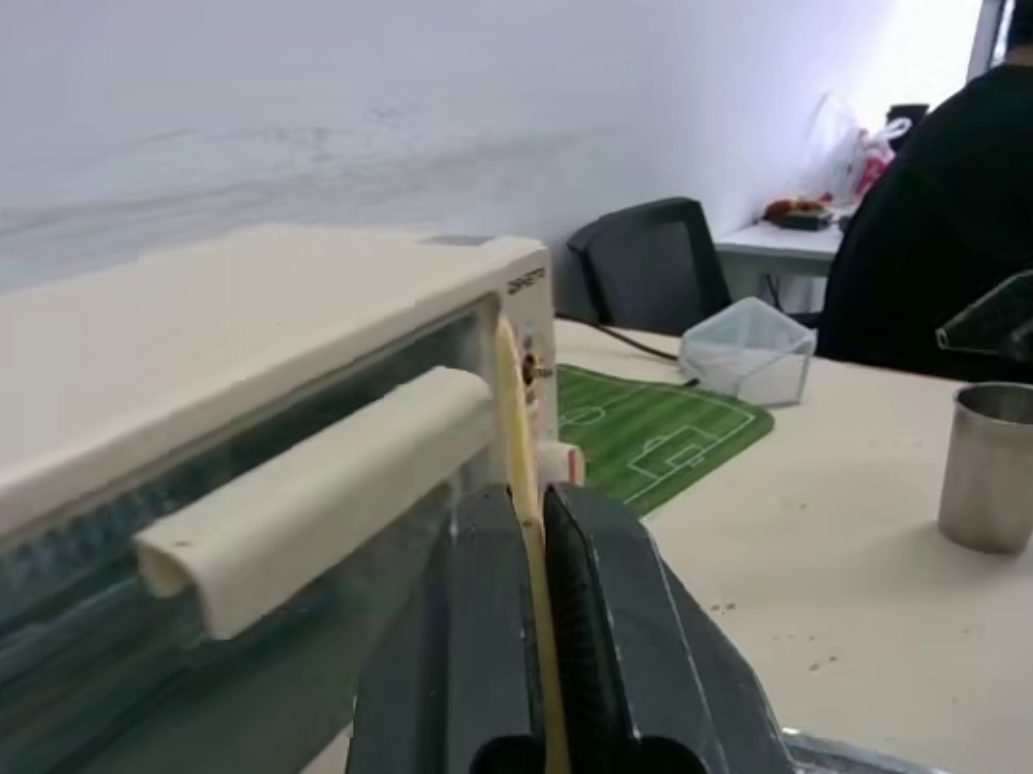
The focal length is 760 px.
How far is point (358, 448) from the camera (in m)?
0.210
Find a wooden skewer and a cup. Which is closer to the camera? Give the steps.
Wooden skewer: pixel (521, 473), depth: about 10.2 cm
Cup: pixel (1005, 469), depth: about 40.2 cm
Depths: 10.2 < 40.2
Closer to the camera: wooden skewer
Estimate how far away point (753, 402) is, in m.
0.642
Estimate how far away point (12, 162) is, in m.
0.532
